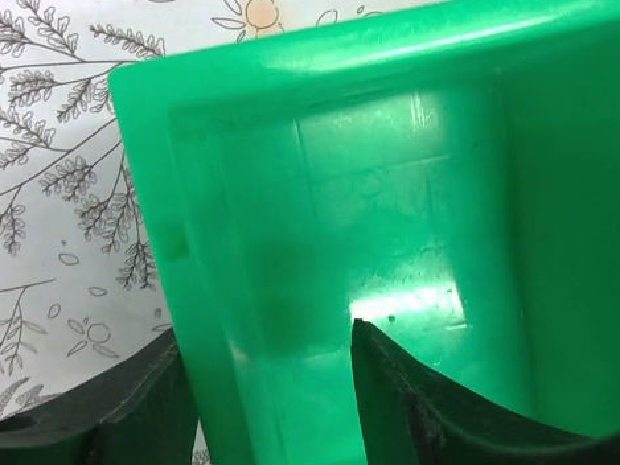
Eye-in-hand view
[INFO] depth difference (the spot at <103, 13> farther than the spot at <352, 37>): 69 mm
[INFO] distance from camera to the spot at <467, 279>: 190 mm
[INFO] which nearer the spot at <60, 289> or the spot at <467, 3>: The spot at <467, 3>
[INFO] point-to-point distance the spot at <618, 238>–the spot at <467, 3>: 75 mm
[INFO] the spot at <550, 255> distance from lens: 171 mm
[INFO] the spot at <618, 238> range from camera: 135 mm
[INFO] the spot at <103, 13> ↔ the spot at <467, 279> distance: 153 mm
